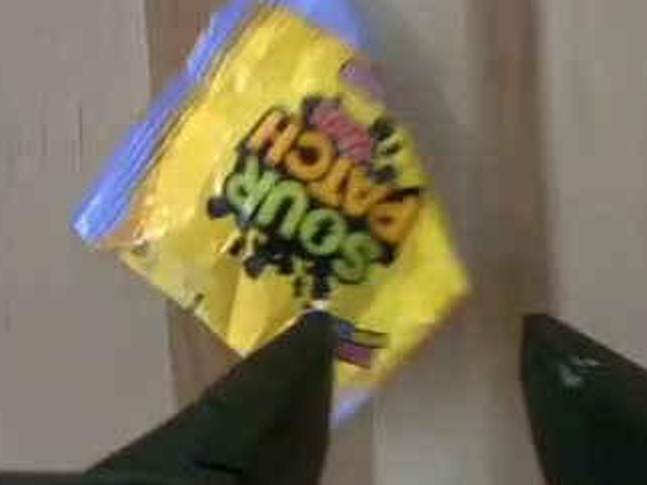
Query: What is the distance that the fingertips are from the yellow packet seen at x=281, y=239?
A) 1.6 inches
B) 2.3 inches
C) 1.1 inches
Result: A) 1.6 inches
